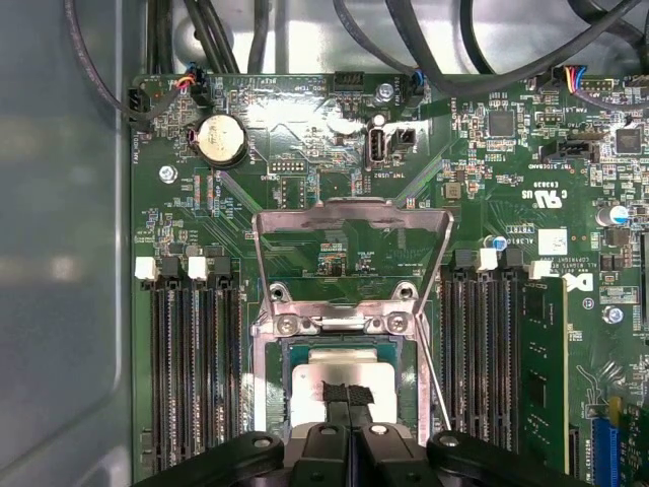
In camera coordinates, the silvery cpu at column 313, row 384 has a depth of 7 inches.
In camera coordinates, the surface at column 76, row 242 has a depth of 5 inches.
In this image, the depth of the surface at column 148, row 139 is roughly 7 inches.
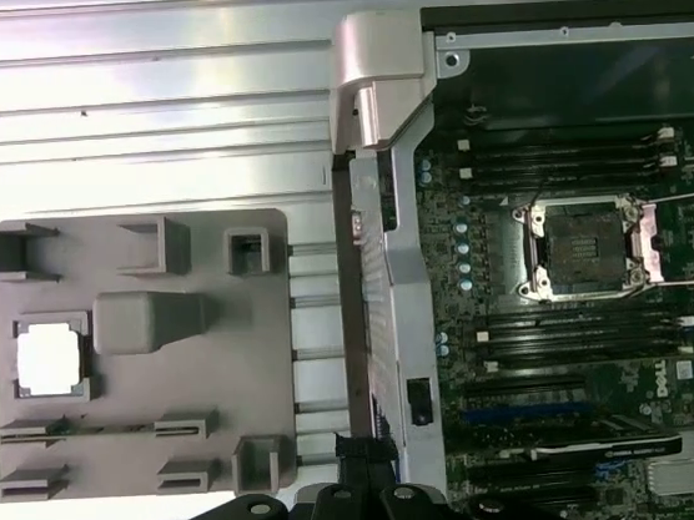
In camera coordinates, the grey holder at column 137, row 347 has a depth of 9 inches.
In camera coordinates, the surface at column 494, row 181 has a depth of 14 inches.
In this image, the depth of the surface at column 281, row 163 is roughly 15 inches.
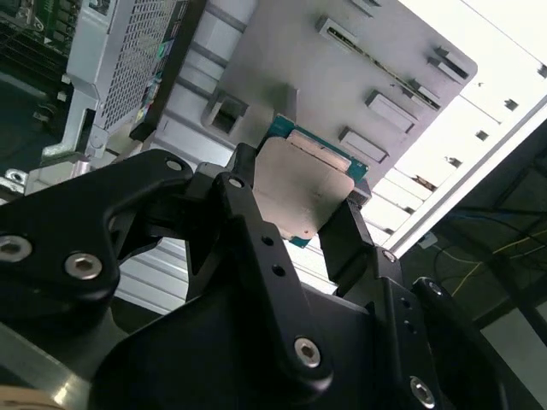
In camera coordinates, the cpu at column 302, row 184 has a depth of 6 inches.
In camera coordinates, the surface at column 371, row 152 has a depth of 15 inches.
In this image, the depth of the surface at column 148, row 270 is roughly 20 inches.
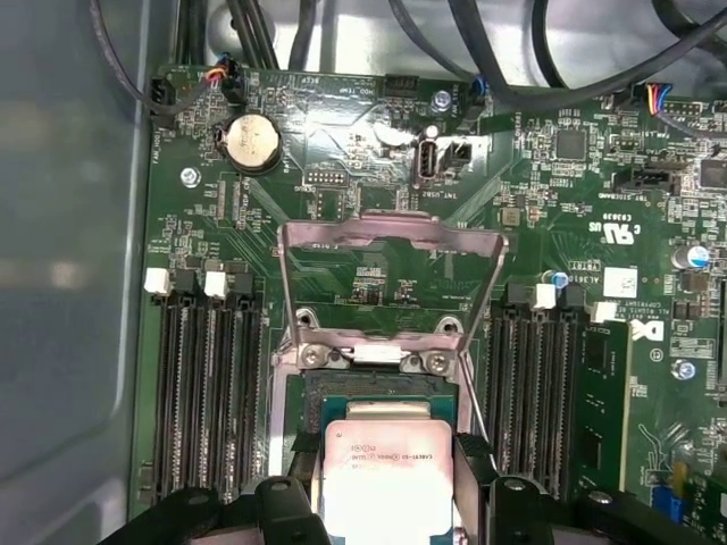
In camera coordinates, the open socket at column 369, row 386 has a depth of 6 inches.
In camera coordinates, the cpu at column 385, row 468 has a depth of 6 inches.
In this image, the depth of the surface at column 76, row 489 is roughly 6 inches.
